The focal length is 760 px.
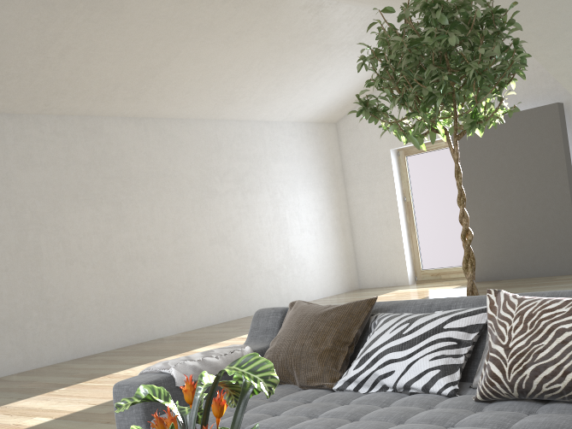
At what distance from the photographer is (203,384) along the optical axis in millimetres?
1367

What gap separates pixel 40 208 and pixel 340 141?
5.52 m

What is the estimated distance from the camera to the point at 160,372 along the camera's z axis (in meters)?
3.02

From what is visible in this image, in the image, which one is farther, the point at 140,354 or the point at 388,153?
the point at 388,153

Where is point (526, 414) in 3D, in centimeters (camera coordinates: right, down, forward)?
(70, 58, 216)

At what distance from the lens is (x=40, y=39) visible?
7.49 metres

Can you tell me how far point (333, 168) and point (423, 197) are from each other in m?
1.57

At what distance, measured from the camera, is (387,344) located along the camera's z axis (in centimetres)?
271

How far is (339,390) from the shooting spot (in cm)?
279

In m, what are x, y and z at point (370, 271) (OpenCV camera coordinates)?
(1.38, 0.93, 12.33)

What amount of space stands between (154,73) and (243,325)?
10.6 ft

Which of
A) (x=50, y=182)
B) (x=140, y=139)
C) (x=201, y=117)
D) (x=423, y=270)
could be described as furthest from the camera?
(x=423, y=270)

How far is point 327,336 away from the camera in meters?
2.98

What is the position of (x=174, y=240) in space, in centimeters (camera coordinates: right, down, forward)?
(-142, 34, 982)

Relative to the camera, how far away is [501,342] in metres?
2.30

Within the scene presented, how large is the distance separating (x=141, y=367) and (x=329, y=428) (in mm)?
5070

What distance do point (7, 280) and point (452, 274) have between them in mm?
6442

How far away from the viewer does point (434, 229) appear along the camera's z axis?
11.7 meters

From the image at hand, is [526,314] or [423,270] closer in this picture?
[526,314]

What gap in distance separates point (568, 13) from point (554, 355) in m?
5.26

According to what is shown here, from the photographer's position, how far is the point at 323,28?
9526 mm

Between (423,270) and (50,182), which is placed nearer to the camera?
(50,182)

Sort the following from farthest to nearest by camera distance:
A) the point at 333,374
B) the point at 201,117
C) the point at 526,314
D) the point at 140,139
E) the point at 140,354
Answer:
1. the point at 201,117
2. the point at 140,139
3. the point at 140,354
4. the point at 333,374
5. the point at 526,314
